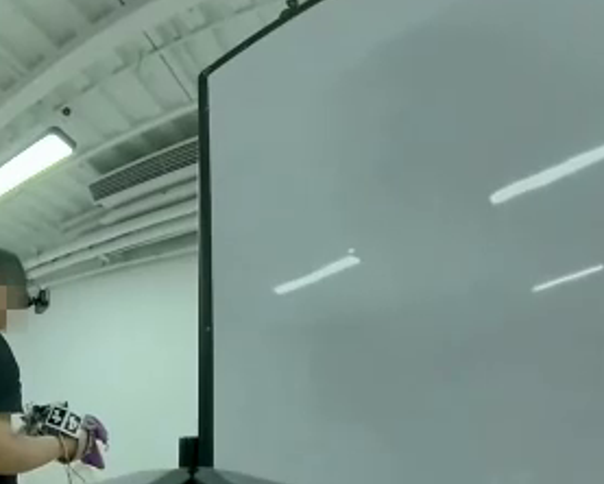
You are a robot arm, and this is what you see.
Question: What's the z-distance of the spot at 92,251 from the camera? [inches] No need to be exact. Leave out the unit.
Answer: 100

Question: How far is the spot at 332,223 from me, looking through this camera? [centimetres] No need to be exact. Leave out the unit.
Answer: 32

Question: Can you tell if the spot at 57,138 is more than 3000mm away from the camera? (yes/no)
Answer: no

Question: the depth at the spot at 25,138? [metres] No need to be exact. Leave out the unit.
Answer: 1.75

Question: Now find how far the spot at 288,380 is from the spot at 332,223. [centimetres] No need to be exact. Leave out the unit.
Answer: 15

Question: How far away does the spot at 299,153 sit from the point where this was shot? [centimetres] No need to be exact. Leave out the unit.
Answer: 37

